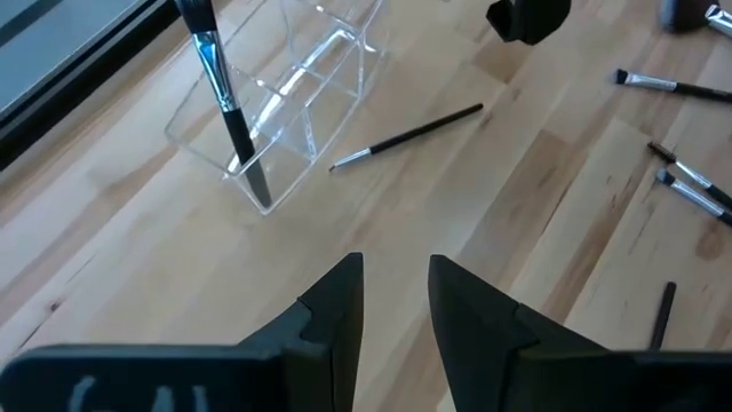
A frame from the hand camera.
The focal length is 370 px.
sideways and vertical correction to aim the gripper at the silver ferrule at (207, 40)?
10.2 cm to the left, 7.4 cm up
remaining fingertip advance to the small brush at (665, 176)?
18.9 cm
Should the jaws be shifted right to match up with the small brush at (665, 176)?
yes
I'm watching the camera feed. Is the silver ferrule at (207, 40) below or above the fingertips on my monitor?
above
